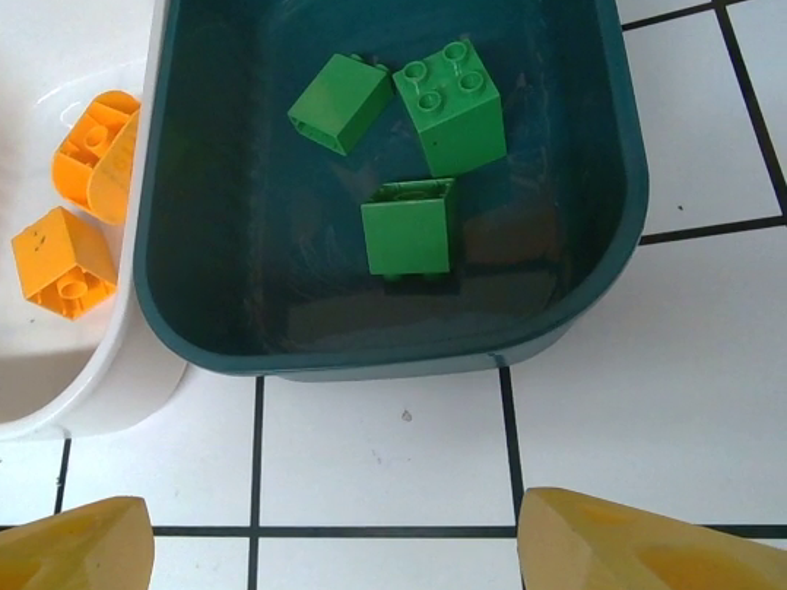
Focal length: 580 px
**Question:** What's the approach distance from the fingertips to the green brick at (447, 89)?
**Answer:** The green brick at (447, 89): 15.9 centimetres.

**Question:** Question for the scene: gripper goes 30 centimetres ahead in its facing direction — is the dark teal tray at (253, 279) still beyond it?
**Answer:** No.

**Question:** Is the pointing axis of your fingers within 3 centimetres of the green brick at (447, 89)?
**Answer:** No.

